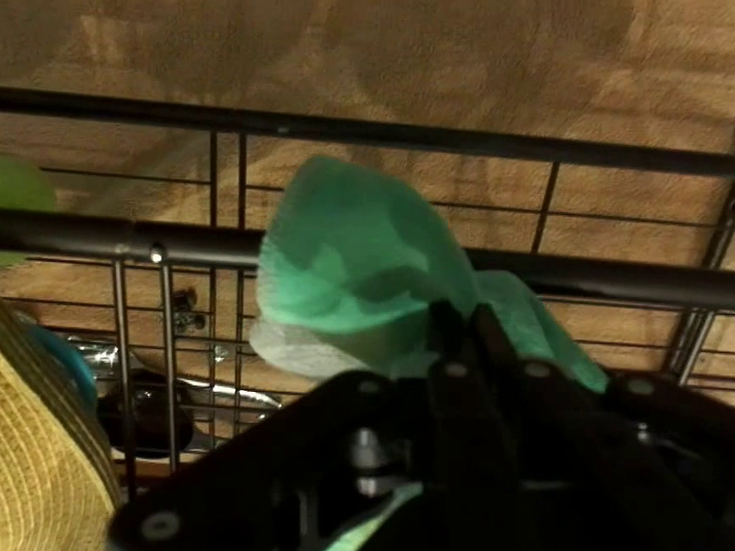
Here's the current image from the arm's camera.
I'd like the distance from the camera to the spot at x=665, y=123.
Answer:
0.505 m
Now determine: the spot at x=624, y=96 or the spot at x=301, y=513, which is farther from the camera?
Answer:
the spot at x=624, y=96
If I'm looking through this camera, how far away is the spot at x=460, y=51?
Answer:
0.469 m
I'd like the distance from the camera to the spot at x=544, y=129.
Answer:
0.500 m
what depth is the spot at x=494, y=127 at
Answer:
0.496 m
What's the range from the camera to the spot at x=549, y=115?
Answer:
0.496 m
